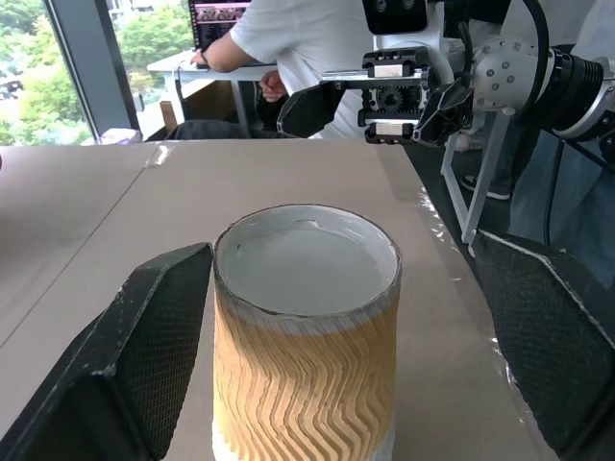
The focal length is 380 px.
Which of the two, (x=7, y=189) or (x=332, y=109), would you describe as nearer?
(x=332, y=109)

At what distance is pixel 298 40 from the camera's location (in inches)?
36.11

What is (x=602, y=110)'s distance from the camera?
281 mm

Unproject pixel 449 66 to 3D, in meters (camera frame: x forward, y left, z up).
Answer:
(0.266, -0.100, 0.116)

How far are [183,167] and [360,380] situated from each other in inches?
18.94

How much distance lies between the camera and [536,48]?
281 millimetres

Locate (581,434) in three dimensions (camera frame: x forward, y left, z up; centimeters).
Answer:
(6.2, -4.5, -3.4)

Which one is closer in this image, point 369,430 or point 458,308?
point 369,430

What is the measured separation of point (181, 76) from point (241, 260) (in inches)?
51.41

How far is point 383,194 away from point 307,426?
1.216 ft

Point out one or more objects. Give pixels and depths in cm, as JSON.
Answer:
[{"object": "white shirt", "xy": [307, 37], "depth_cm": 91.1}, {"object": "top cup", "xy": [305, 336], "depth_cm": 8.6}]

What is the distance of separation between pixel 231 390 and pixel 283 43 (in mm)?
961

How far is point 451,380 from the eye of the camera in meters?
0.25

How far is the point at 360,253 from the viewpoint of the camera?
101mm

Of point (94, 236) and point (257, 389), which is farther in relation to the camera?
point (94, 236)

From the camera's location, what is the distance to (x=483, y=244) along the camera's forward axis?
0.10m

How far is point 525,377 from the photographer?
7.6 cm

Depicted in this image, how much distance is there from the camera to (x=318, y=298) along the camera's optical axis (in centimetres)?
8.9
